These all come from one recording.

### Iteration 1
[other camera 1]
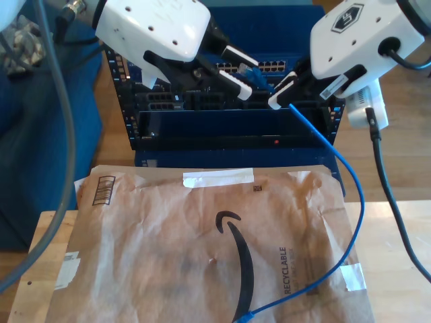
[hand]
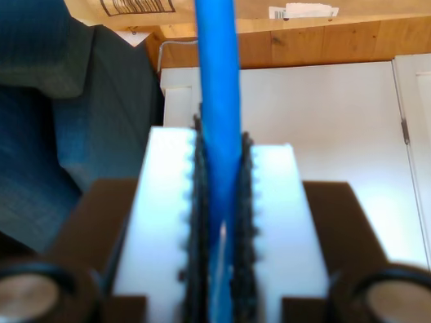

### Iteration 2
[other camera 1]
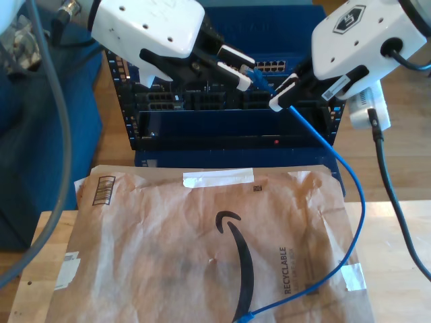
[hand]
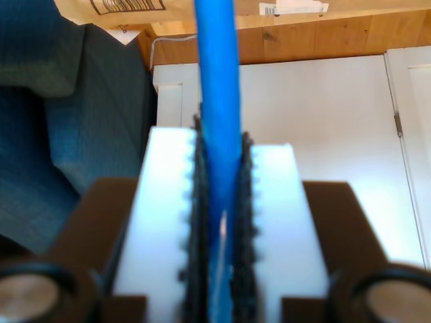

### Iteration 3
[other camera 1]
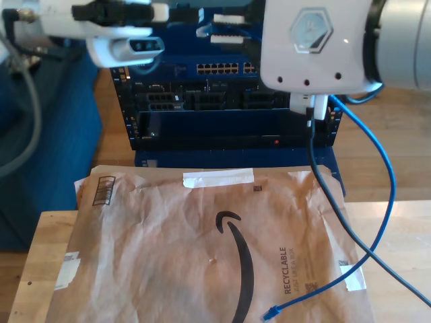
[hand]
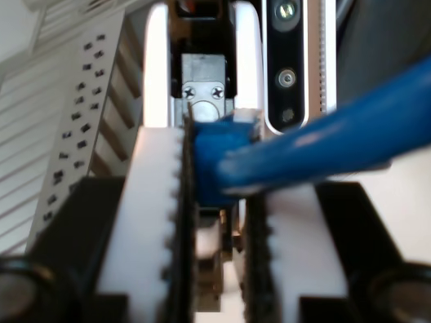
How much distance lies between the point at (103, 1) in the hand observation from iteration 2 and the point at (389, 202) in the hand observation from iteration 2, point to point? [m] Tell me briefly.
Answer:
They're about 1.43 m apart.
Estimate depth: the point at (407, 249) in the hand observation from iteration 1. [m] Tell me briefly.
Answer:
Around 1.65 m.
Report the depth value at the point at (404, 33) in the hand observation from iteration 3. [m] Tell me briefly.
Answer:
The camera is 1.34 m from the point at (404, 33) in the hand observation from iteration 3.
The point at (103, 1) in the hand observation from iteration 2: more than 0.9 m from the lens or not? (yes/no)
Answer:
no
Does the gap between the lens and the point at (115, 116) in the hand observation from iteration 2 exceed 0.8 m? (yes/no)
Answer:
yes
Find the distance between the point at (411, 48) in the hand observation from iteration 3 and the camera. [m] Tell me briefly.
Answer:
Somewhere near 1.50 m.
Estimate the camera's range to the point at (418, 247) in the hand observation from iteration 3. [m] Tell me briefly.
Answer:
About 1.39 m from the camera.
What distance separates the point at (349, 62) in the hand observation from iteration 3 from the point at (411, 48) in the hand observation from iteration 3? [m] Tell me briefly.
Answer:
Just about 0.34 m.
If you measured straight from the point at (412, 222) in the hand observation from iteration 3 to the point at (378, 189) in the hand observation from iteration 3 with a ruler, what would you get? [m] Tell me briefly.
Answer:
They're about 0.13 m apart.
